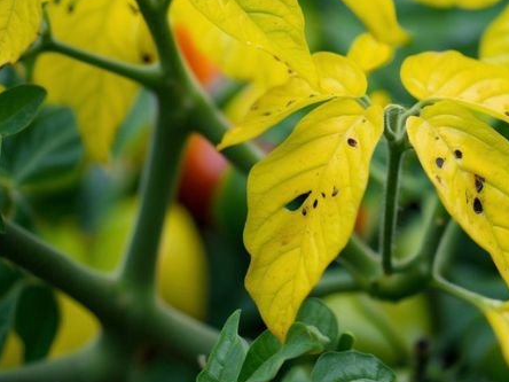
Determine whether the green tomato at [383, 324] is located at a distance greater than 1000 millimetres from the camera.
Nope
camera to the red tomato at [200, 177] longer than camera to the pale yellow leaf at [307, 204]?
Yep
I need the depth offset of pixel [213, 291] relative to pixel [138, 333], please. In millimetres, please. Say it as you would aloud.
One hundred fifty-seven millimetres
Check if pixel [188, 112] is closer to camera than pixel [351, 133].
Nope
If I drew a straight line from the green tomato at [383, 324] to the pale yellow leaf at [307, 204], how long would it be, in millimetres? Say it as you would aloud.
One hundred eighty-seven millimetres
